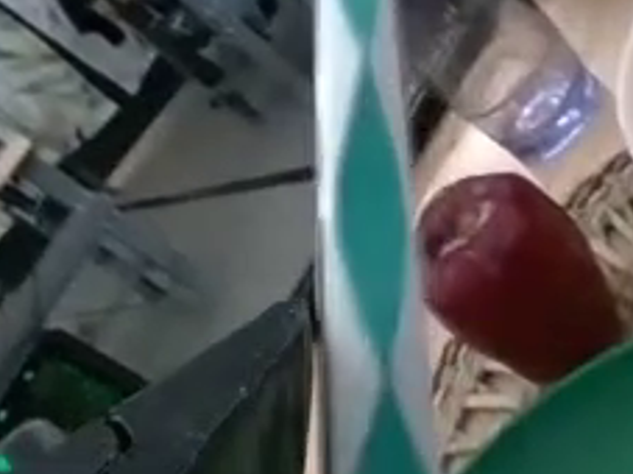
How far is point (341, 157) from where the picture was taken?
101 millimetres

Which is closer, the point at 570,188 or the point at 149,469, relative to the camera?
the point at 149,469

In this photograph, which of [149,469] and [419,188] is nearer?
[149,469]

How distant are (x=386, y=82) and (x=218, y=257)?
3368 mm

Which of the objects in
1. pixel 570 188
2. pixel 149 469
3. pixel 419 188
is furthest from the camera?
pixel 419 188

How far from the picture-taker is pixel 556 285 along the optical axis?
31.3cm

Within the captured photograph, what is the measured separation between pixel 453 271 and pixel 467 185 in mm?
36

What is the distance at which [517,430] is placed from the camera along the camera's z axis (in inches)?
11.58

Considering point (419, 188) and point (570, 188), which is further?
point (419, 188)

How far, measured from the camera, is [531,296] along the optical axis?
31.3 centimetres

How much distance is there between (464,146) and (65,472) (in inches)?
19.60

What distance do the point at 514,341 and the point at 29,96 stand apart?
458.5 cm

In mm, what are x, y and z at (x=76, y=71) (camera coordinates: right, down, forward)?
(-1162, -822, 4552)

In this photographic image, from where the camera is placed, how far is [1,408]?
2918 mm

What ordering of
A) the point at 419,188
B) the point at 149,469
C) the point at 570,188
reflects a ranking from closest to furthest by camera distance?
1. the point at 149,469
2. the point at 570,188
3. the point at 419,188

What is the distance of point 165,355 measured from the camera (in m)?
3.309

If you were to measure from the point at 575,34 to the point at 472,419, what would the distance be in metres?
0.257

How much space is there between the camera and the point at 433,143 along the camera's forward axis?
58.4cm

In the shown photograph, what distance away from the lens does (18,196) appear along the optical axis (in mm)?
3219

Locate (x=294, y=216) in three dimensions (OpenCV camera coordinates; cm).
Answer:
(-6.6, -7.4, 310.1)

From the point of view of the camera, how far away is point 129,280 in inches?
145.16

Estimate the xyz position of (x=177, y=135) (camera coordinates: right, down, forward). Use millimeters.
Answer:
(-703, -531, 4750)

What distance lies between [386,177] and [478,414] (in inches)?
11.78
